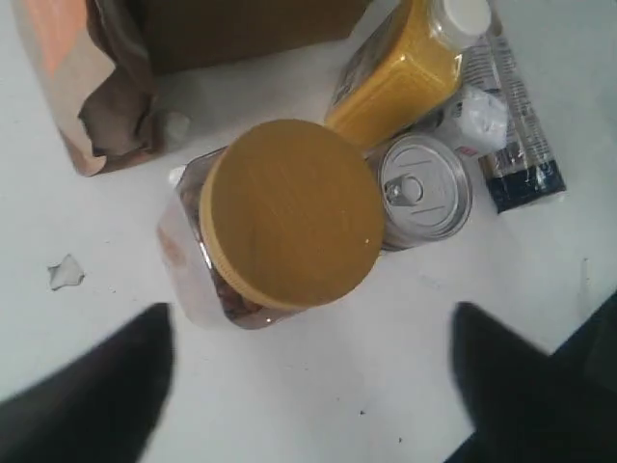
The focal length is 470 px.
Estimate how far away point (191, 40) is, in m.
0.349
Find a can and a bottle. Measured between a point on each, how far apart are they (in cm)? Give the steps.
Can: at (422, 178), depth ~ 31.9 cm
Bottle: at (403, 72), depth ~ 33.0 cm
Difference in the image plane ~ 7.5 cm
Depth difference = 33.0 - 31.9 = 1.1 cm
Distance = sqrt(difference in the image plane**2 + depth difference**2) = sqrt(7.5**2 + 1.1**2) = 7.6 cm
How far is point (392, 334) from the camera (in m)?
0.406
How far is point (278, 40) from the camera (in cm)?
40.7
